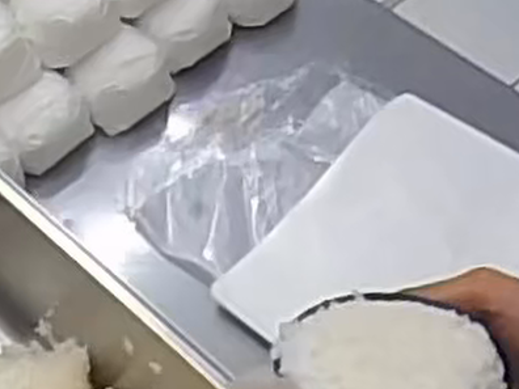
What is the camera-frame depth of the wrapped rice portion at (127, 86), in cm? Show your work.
Edges: (88, 110), (162, 50)
True span across the line of sight ≈ 7.8 cm
Span in pixels = √((162 − 88)² + (110 − 50)²) = 95 px
Focal length ≈ 1010 px
Distance from the camera = focal length × true span ÷ span in pixels = 1010 × 7.8 ÷ 95 = 82.9 cm
